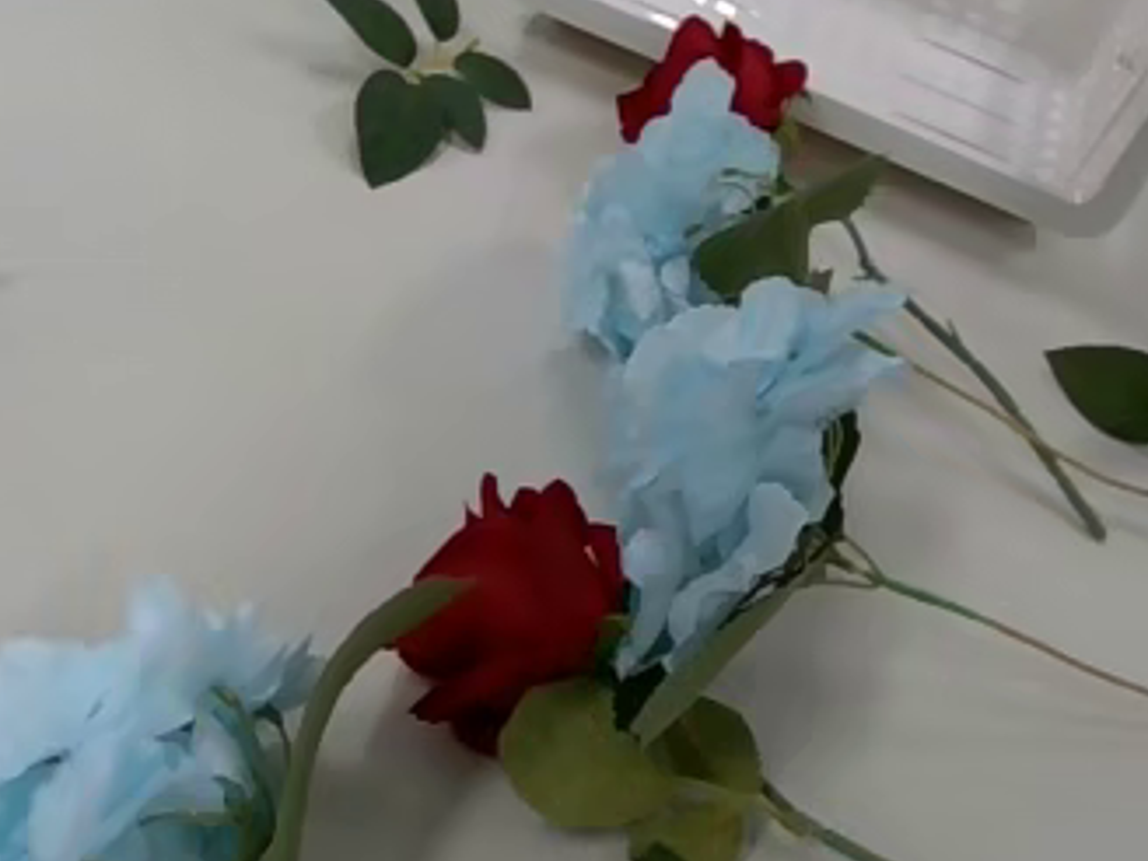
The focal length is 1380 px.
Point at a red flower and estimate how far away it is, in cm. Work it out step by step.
Pixel: (540, 589)
Edge pixels: (433, 722), (583, 511)
Size in pixels = √((583 - 433)² + (722 - 511)²) = 259 px
Real size ≈ 8.1 cm
Depth = focal length × real size / size in pixels = 1380 × 8.1 / 259 = 43.2 cm
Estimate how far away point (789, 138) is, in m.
0.727
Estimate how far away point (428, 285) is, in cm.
58.8
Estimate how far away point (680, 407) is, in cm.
43.7
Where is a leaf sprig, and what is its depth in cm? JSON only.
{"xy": [414, 106], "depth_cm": 66.1}
